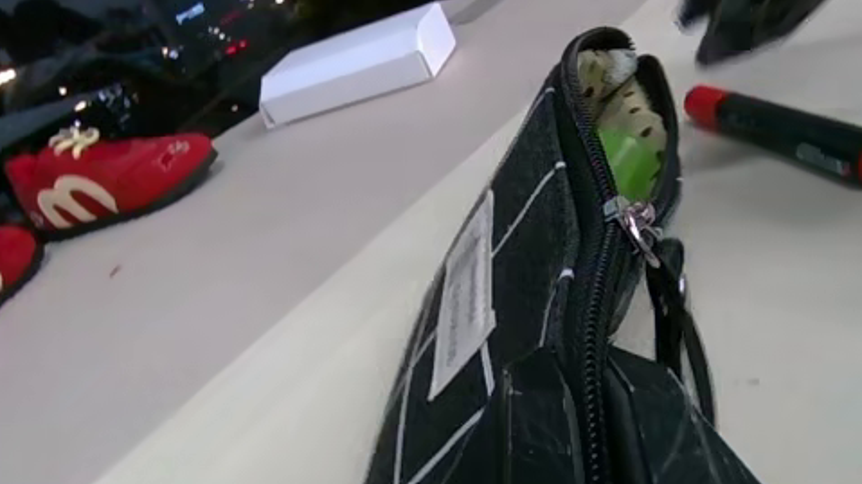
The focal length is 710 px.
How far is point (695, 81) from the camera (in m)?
0.373
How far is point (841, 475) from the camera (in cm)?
16.3
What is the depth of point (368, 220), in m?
0.388
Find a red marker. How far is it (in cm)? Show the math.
Location: (853, 153)
Edge pixels: (787, 157), (800, 112)
Size in pixels = √((800 − 787)² + (157 − 112)²) = 47 px
True size ≈ 1.7 cm
Distance = focal length × true size ÷ size in pixels = 710 × 1.7 ÷ 47 = 25.7 cm
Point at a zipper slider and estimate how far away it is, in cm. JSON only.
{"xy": [634, 216], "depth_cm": 12.8}
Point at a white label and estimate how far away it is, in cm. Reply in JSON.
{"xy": [466, 321], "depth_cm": 15.8}
